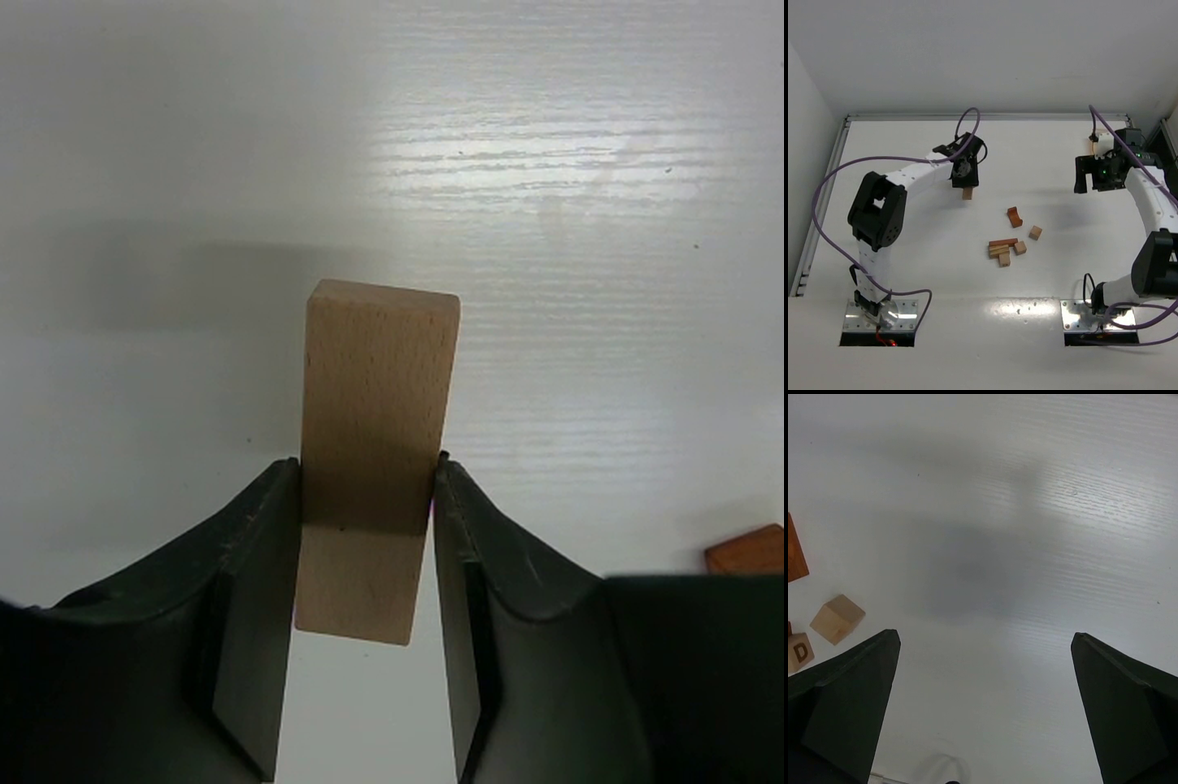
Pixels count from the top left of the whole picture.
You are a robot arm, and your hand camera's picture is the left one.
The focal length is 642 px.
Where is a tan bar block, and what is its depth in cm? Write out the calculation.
Pixel: (381, 376)
Edge pixels: (301, 454), (434, 471)
Apparent size = √((434 − 301)² + (471 − 454)²) = 134 px
True size ≈ 2.9 cm
Depth = focal length × true size ÷ apparent size = 642 × 2.9 ÷ 134 = 13.9 cm
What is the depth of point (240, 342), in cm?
19.2
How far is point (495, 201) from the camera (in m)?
0.185
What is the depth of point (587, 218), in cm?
18.9
